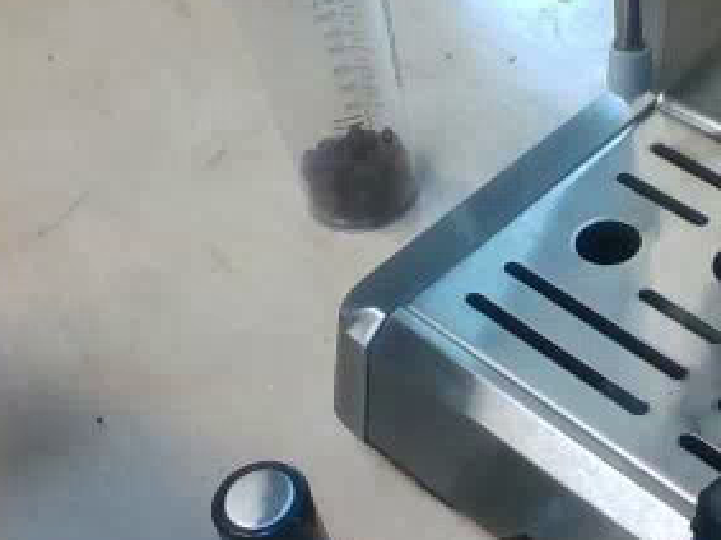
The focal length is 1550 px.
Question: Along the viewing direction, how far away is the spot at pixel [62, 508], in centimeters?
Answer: Close to 48.7 centimeters.

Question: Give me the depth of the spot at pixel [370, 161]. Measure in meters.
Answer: Estimated at 0.529 meters.

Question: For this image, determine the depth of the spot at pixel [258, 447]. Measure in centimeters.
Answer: That's 48.8 centimeters.

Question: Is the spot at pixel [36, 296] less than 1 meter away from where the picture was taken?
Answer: yes

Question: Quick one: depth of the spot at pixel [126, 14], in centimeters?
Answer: The spot at pixel [126, 14] sits about 66.7 centimeters away.

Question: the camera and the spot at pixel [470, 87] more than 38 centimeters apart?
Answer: yes

